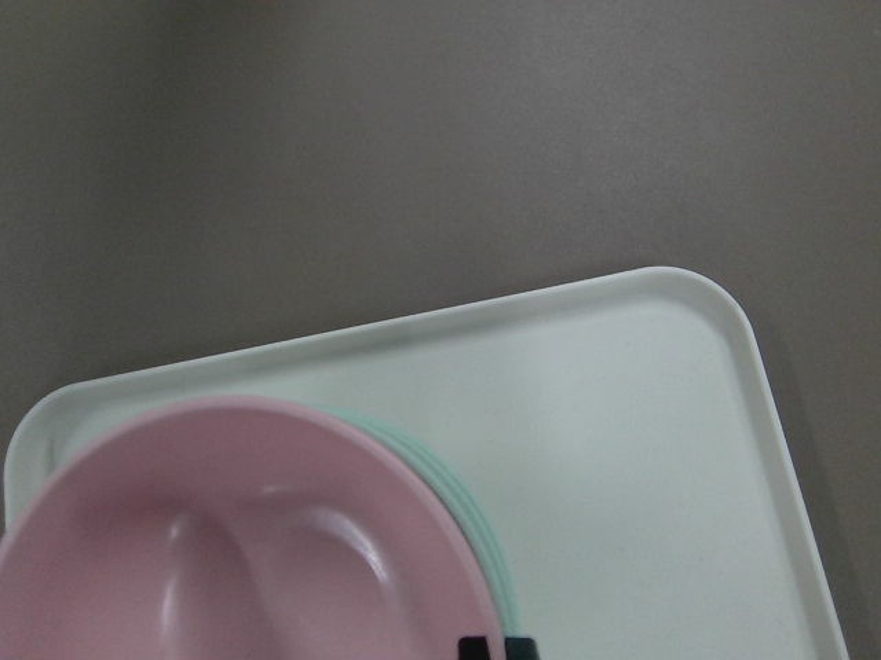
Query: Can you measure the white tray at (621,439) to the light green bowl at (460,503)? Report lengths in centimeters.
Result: 6.9
